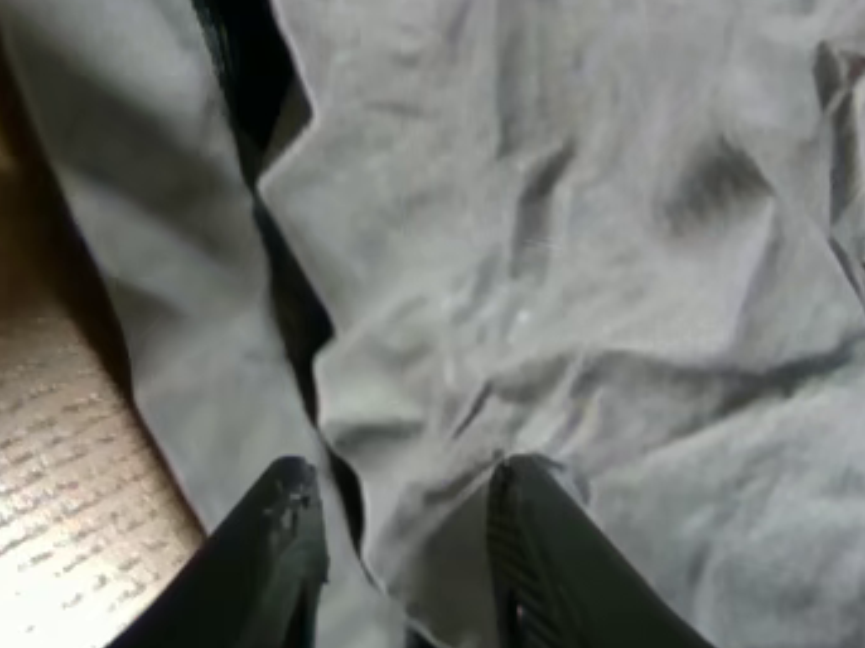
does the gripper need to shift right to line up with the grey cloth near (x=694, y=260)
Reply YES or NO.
YES

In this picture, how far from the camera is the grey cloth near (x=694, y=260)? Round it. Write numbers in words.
Twenty-two centimetres

